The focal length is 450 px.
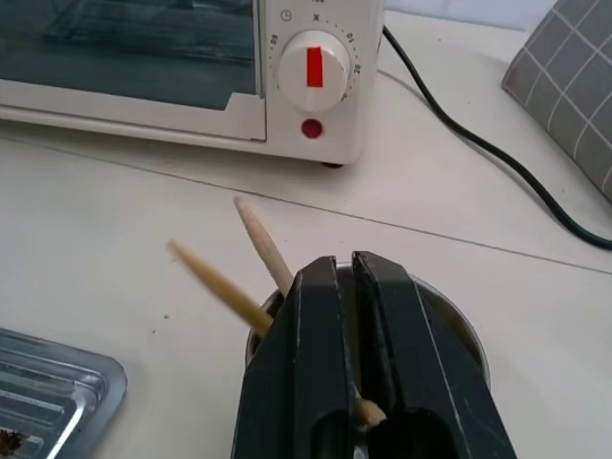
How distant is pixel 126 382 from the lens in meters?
0.19

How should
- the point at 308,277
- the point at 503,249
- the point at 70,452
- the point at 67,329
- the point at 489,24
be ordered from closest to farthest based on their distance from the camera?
1. the point at 308,277
2. the point at 70,452
3. the point at 67,329
4. the point at 503,249
5. the point at 489,24

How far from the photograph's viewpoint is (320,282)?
78 mm

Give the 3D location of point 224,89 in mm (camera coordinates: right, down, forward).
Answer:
(-52, -90, 290)

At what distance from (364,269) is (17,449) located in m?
0.17

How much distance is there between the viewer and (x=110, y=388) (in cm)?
19.0

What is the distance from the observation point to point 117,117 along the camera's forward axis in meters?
0.29

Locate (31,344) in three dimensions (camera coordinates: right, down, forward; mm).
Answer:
(-123, 52, 203)

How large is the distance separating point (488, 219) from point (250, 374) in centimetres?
26.0

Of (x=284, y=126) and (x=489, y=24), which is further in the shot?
(x=489, y=24)

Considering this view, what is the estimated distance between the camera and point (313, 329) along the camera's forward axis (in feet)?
0.22

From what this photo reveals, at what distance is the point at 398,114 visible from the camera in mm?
374

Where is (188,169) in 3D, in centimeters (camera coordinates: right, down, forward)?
(-8.1, -4.2, 31.4)

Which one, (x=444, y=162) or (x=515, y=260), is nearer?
(x=515, y=260)

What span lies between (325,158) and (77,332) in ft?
0.55

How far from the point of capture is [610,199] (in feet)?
0.96

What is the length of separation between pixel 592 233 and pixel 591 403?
0.393 feet

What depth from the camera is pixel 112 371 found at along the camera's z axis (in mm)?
195

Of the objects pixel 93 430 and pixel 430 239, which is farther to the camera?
pixel 430 239

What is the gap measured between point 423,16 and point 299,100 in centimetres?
38.5

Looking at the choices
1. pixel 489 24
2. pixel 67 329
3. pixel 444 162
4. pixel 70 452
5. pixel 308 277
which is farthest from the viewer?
pixel 489 24

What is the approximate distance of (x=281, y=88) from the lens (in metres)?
0.25

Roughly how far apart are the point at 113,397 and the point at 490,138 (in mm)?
318
